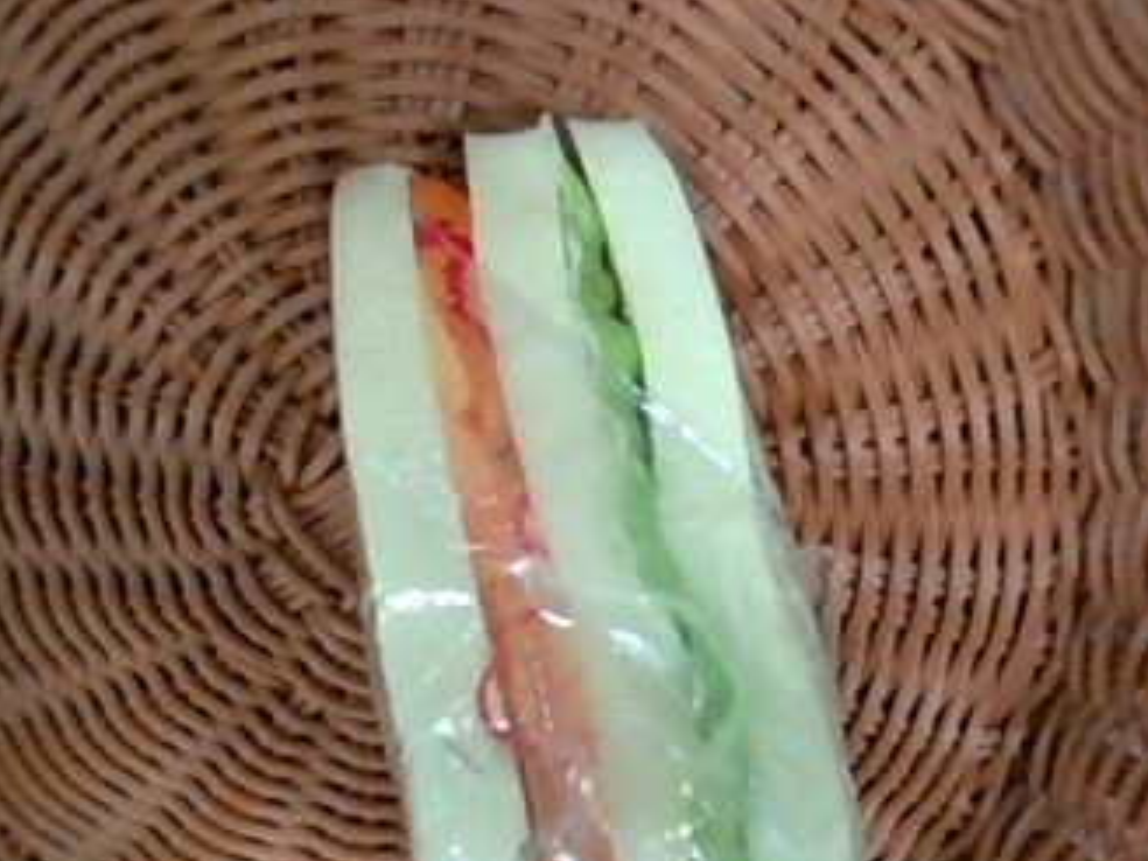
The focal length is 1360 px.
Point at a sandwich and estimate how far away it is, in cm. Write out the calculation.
Position in the image: (603, 670)
Edges: (402, 767), (834, 700)
Apparent size = sqrt((834 - 402)^2 + (767 - 700)^2) = 437 px
Real size ≈ 4.9 cm
Distance from the camera = focal length * real size / apparent size = 1360 * 4.9 / 437 = 15.2 cm
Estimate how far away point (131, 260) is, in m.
0.217
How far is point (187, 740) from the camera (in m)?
0.240
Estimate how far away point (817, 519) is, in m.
0.217
